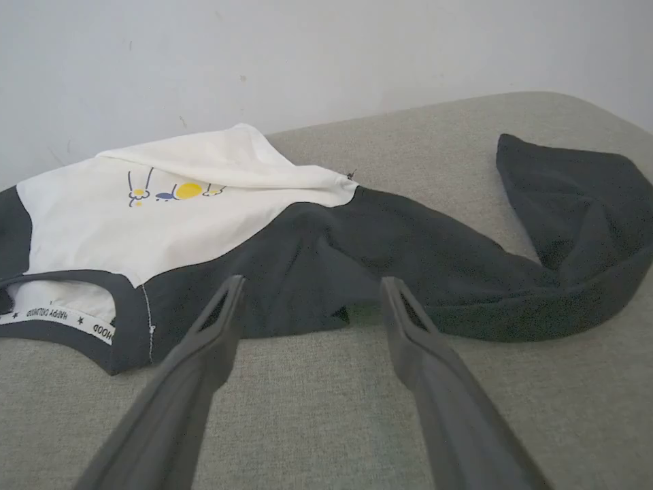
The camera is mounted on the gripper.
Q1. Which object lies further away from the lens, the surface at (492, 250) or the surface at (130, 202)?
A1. the surface at (130, 202)

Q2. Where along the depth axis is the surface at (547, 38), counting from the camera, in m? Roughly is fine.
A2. 0.51m

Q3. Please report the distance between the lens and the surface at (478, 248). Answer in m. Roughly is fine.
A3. 0.20m

